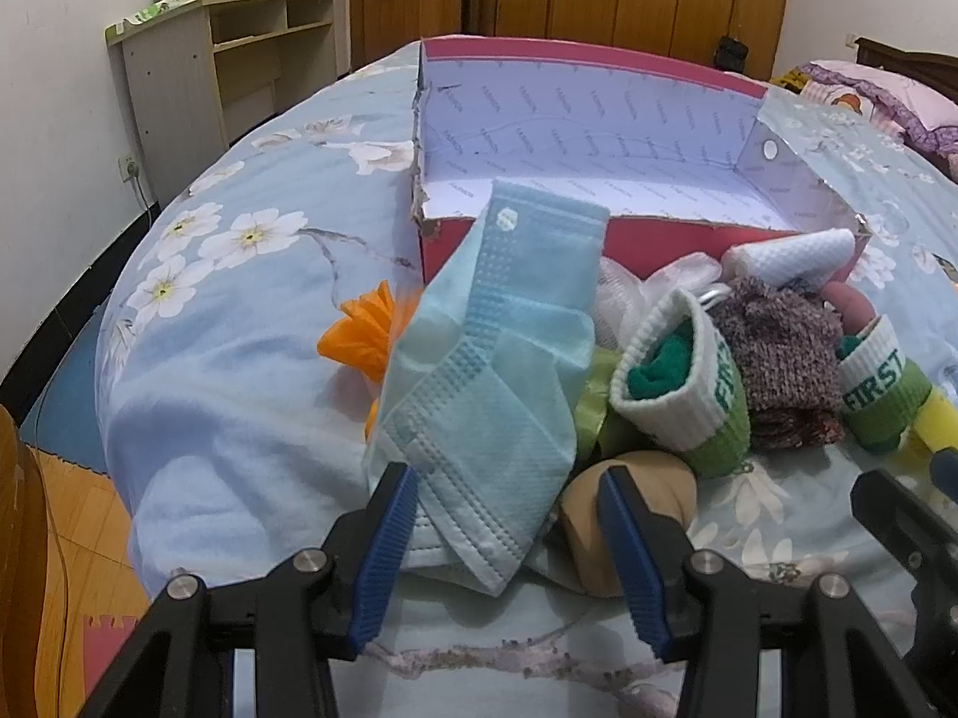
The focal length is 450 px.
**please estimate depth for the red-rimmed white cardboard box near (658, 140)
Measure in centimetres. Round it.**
~32 cm

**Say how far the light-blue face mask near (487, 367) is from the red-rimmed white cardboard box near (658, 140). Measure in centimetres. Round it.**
~30 cm

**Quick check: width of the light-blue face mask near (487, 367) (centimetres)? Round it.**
~5 cm

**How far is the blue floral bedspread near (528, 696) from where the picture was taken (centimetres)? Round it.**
~10 cm

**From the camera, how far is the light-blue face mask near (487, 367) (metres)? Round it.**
~0.12 m

